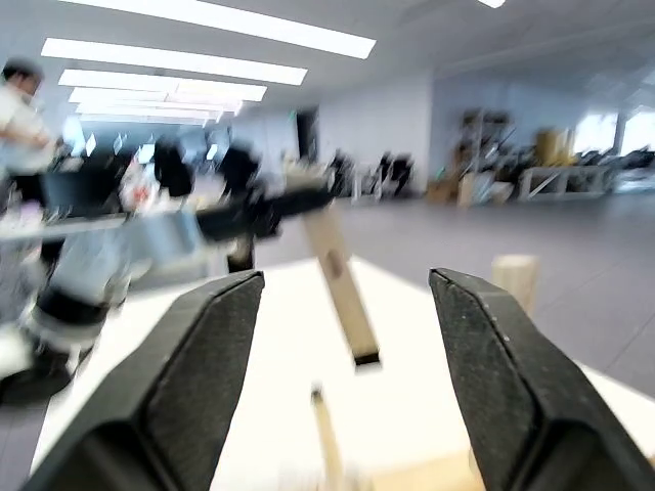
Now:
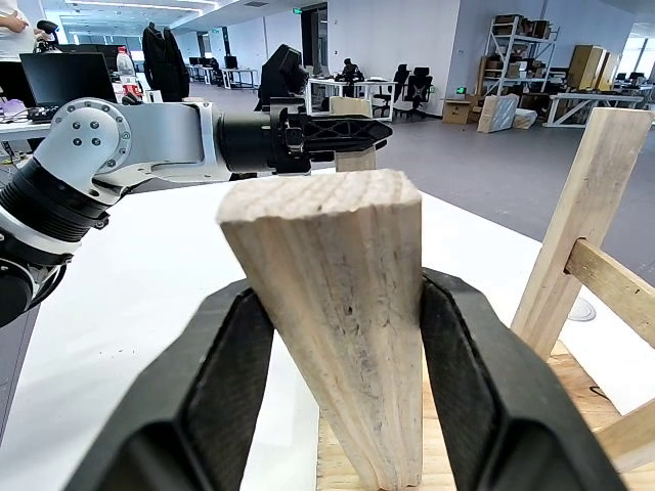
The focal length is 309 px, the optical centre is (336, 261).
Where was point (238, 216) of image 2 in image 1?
moved
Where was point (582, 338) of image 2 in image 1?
hidden
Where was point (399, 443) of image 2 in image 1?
out of view
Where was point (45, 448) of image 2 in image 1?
out of view
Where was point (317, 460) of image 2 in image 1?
out of view
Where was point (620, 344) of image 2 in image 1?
hidden
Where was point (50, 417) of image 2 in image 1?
out of view
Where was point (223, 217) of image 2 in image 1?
moved
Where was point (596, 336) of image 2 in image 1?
hidden
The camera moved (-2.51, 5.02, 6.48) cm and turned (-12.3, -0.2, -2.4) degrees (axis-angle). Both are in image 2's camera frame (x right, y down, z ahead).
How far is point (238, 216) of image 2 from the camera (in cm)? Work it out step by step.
In image 1: it moved, so can't triangulate
Estimated depth ≈ 6.9 cm
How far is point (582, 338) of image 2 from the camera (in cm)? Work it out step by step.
In image 1: hidden, so can't triangulate
Estimated depth ≈ 33.5 cm
